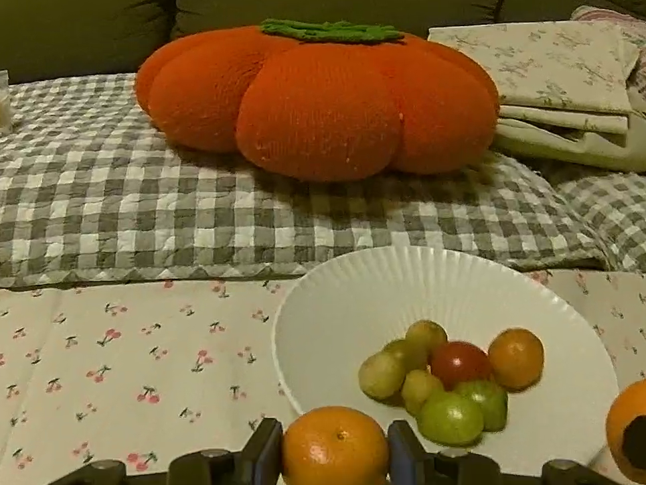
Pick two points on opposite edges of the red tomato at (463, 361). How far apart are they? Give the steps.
Real size ≈ 3.6 cm
Edges: (430, 370), (487, 355)
Size in the image = √((487 - 430)² + (370 - 355)²) = 59 px
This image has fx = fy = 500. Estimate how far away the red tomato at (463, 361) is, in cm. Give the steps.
Distance = focal length · real size / size in the image = 500 · 3.6 / 59 = 30.5 cm
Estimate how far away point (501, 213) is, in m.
0.435
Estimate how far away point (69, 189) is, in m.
0.362
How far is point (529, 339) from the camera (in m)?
0.290
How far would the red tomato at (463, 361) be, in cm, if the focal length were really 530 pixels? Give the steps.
Distance = focal length · real size / size in the image = 530 · 3.6 / 59 = 32.3 cm
